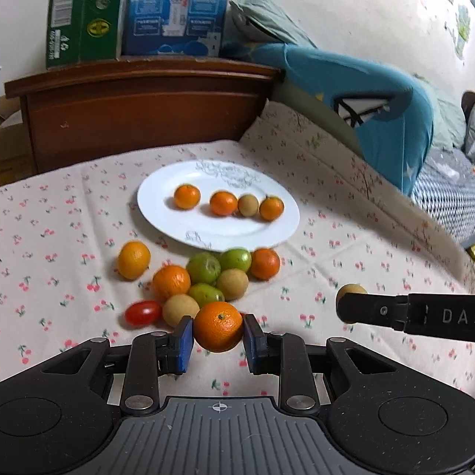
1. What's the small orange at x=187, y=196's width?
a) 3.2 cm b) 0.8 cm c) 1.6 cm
a)
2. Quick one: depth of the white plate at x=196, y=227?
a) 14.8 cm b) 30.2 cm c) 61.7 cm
b)
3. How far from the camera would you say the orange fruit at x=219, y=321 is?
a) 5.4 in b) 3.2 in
a)
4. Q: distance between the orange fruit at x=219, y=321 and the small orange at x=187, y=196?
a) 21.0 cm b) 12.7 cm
a)
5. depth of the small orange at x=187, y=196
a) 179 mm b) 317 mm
b)
